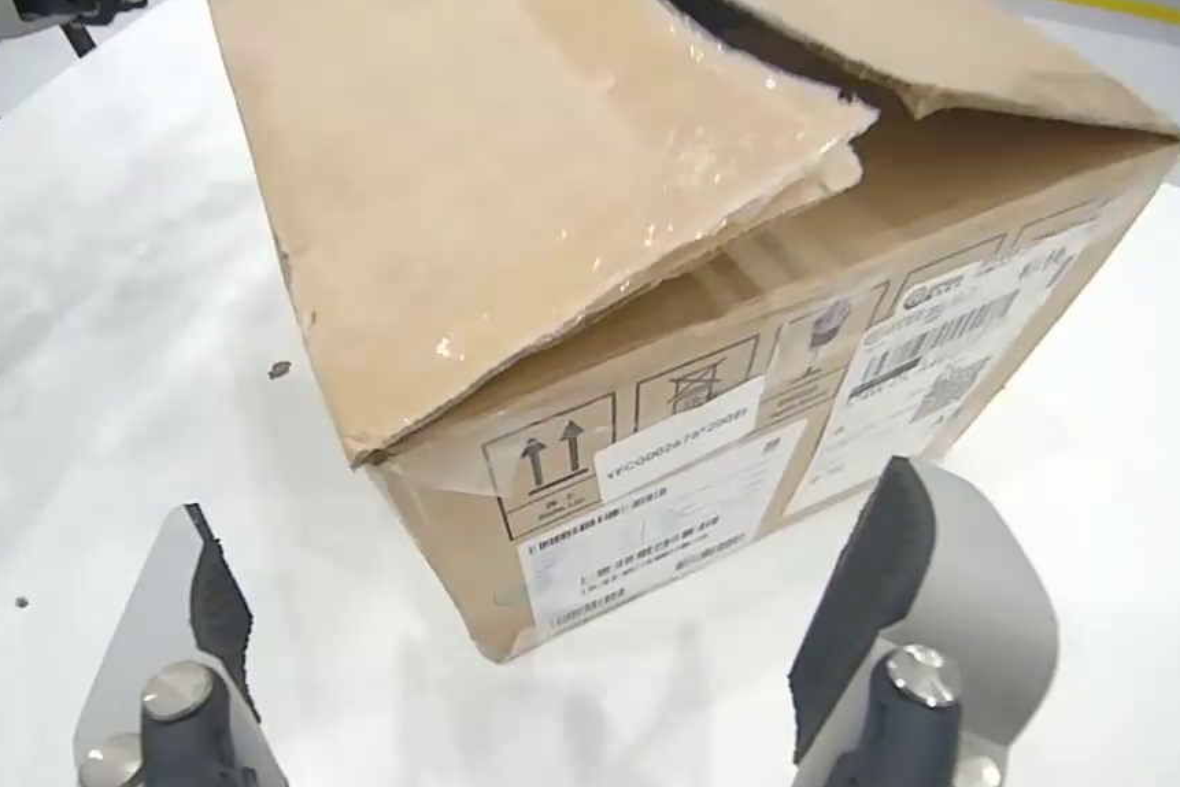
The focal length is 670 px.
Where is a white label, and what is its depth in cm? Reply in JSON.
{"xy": [631, 545], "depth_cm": 23.3}
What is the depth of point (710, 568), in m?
0.290
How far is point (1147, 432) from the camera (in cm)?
30.7
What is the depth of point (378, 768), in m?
0.259
